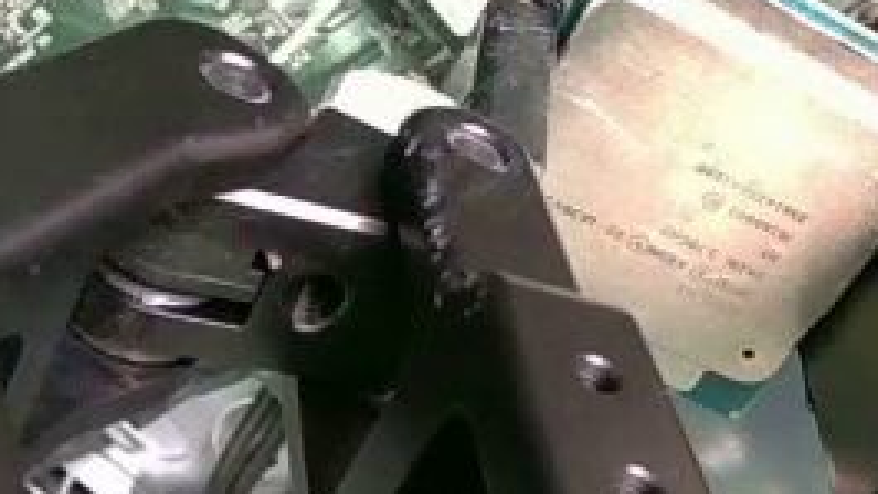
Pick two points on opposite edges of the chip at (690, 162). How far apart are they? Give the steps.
True size: about 4.0 cm
Endpoints: (554, 86), (867, 260)
Size in pixels = sqrt((867 - 554)^2 + (260 - 86)^2) = 358 px
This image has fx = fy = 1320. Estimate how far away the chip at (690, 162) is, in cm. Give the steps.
Distance from the camera = focal length * true size / size in pixels = 1320 * 4.0 / 358 = 14.7 cm
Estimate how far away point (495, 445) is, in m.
0.084
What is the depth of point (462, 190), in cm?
11.0
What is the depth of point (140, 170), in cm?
9.1
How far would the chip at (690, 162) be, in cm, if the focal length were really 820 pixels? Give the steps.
Distance from the camera = focal length * true size / size in pixels = 820 * 4.0 / 358 = 9.2 cm
